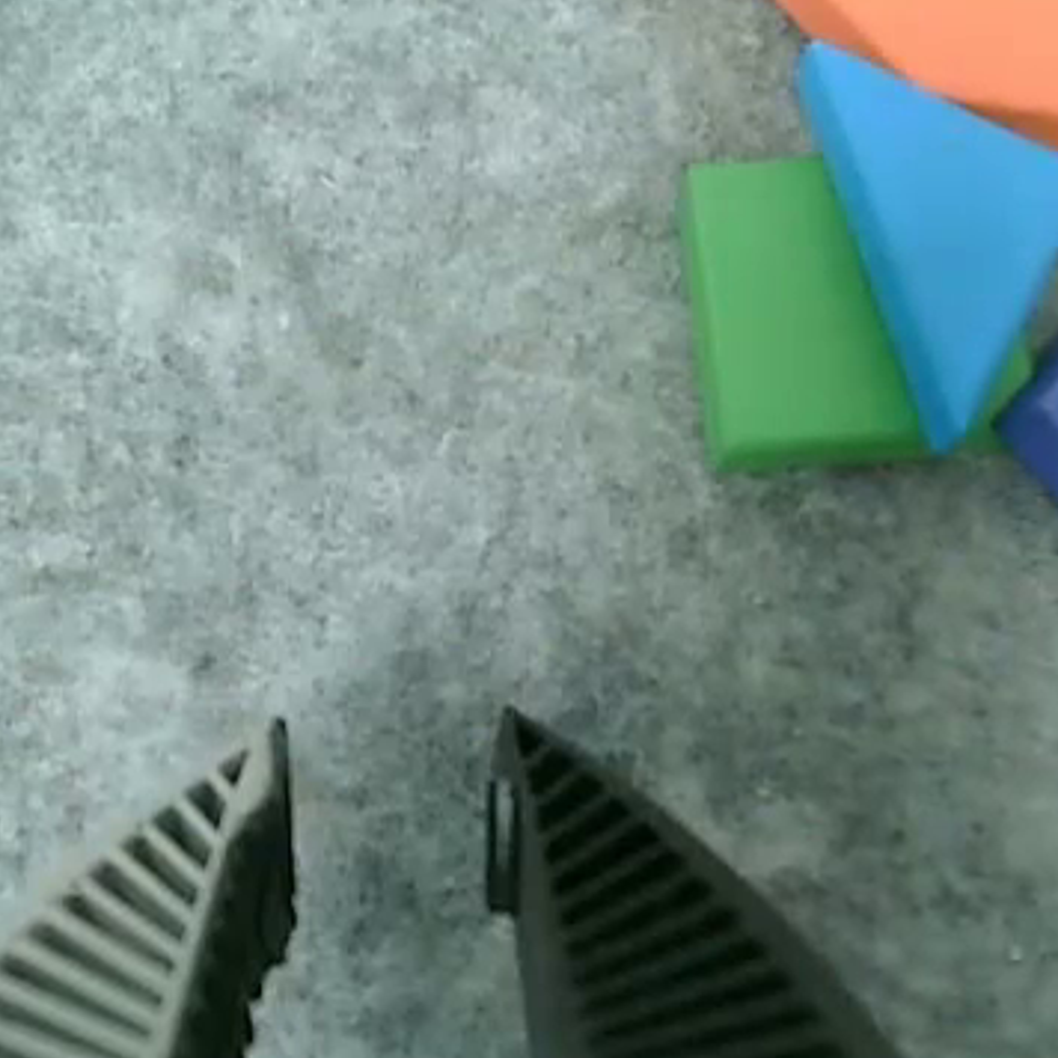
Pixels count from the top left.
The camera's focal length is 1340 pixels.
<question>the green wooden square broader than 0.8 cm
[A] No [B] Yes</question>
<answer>B</answer>
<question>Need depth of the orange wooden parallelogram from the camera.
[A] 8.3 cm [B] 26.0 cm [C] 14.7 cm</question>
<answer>C</answer>
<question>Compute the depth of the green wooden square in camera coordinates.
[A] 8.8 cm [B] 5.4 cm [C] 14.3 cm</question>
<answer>C</answer>
